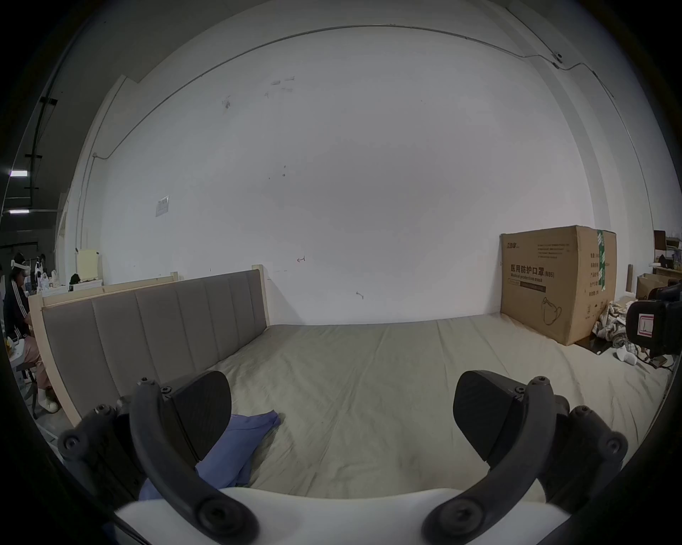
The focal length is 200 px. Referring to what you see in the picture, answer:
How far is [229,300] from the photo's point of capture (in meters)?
0.840

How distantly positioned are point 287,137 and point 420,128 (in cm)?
85.8

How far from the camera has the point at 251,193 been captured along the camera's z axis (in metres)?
1.187

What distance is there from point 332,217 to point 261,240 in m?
0.473

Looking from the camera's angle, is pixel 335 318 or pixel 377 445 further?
pixel 335 318

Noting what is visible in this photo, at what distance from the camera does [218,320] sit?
74.7 centimetres

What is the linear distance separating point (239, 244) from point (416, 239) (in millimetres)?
1116

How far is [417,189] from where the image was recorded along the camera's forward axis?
1038mm

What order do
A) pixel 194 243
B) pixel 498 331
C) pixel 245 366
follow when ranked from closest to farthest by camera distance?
pixel 245 366
pixel 498 331
pixel 194 243

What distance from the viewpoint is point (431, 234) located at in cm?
105.8

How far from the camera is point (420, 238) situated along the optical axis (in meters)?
1.070

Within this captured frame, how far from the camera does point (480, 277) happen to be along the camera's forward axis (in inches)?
40.80

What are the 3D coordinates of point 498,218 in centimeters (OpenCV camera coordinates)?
(97.7, -34.0, 97.2)

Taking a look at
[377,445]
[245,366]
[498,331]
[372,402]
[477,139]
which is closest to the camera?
[377,445]

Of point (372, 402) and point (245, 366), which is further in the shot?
point (245, 366)

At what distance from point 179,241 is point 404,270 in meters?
1.744

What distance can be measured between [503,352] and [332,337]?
77.1 cm

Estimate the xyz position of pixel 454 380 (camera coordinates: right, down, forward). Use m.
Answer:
(0.346, 0.330, 0.495)

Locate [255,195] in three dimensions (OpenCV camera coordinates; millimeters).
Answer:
(-563, -509, 1184)

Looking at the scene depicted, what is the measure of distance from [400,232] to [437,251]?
244mm

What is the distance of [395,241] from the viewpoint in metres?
1.091

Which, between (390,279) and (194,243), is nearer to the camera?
(390,279)

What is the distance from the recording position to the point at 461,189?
993mm
